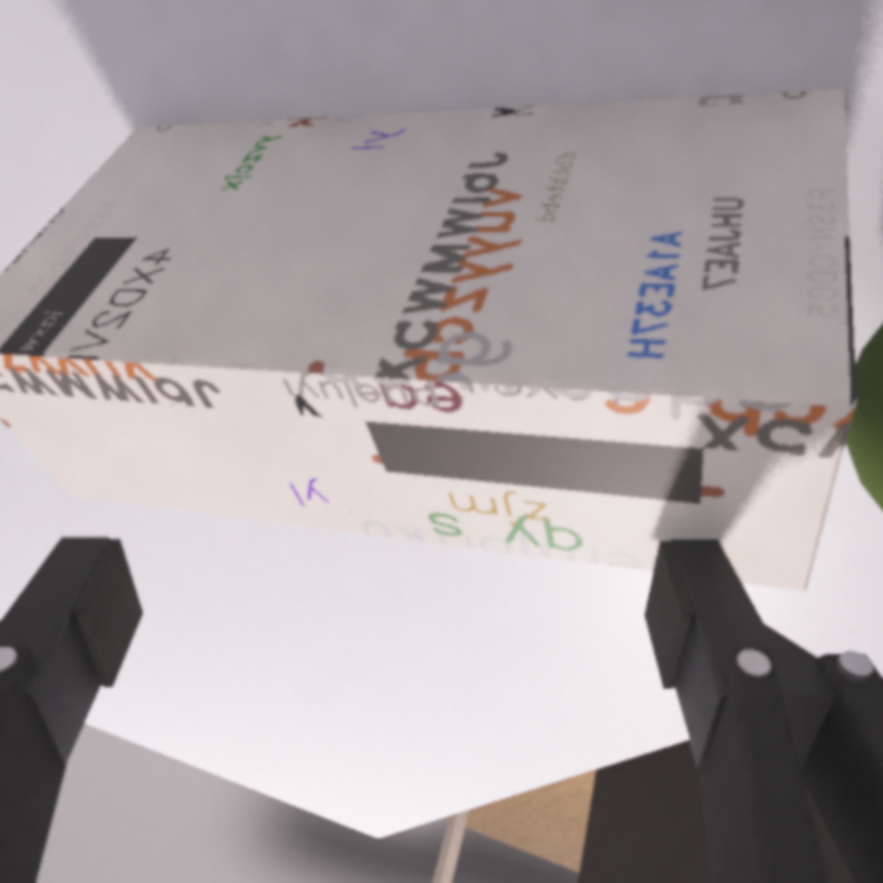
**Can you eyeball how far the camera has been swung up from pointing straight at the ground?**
54°.

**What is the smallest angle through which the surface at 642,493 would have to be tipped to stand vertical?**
90°.

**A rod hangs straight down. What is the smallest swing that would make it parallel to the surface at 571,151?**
0°.

